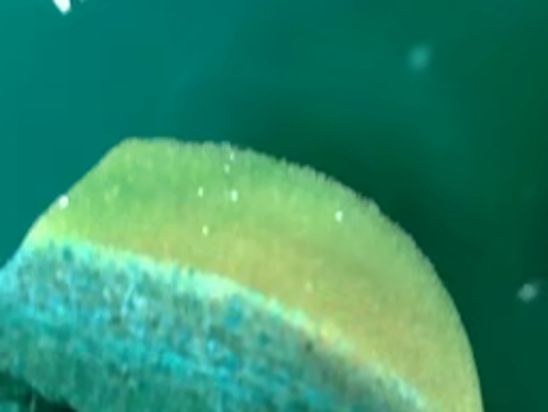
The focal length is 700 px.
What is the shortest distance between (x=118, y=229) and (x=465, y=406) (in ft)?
0.152

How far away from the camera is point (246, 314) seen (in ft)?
0.228

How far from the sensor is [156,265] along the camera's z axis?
71 mm

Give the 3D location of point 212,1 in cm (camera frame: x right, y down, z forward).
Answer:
(-1.0, -3.1, 10.8)

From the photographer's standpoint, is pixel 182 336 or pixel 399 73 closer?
pixel 182 336

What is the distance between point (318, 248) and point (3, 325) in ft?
0.121

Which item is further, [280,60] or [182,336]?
[280,60]

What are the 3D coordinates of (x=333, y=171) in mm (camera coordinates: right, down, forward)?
(10, -5, 116)

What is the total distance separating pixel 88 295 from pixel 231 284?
0.051 feet

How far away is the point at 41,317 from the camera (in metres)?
0.074

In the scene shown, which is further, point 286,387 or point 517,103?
point 517,103

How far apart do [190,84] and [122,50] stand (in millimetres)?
12

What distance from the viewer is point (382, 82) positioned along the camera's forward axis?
4.36 inches

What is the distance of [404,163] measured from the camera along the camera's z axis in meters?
0.115

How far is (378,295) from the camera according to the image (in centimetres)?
8.1

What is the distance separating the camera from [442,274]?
0.120 meters

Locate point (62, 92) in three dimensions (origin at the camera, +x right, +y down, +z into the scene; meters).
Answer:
(-0.034, -0.018, 0.113)

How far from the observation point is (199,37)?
0.109m

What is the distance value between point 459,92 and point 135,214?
5.8cm

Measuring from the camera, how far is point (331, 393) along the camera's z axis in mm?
69
